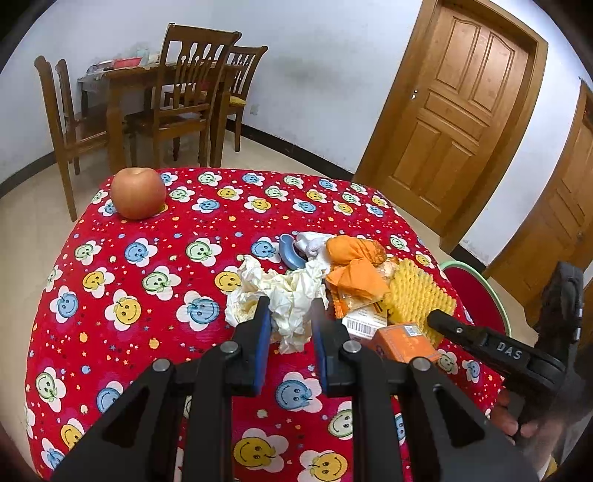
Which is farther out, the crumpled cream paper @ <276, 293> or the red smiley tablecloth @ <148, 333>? the red smiley tablecloth
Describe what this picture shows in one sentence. A black gripper reaches over a table with a red smiley-flower cloth, holding an apple and a pile of crumpled paper, wrappers and a yellow sponge-like item, with wooden chairs and doors in the background.
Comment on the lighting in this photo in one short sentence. The scene is brightly and fairly evenly lit.
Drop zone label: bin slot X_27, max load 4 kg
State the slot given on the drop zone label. Slot X_27
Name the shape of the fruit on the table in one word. Round
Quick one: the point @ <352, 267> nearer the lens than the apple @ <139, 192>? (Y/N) Y
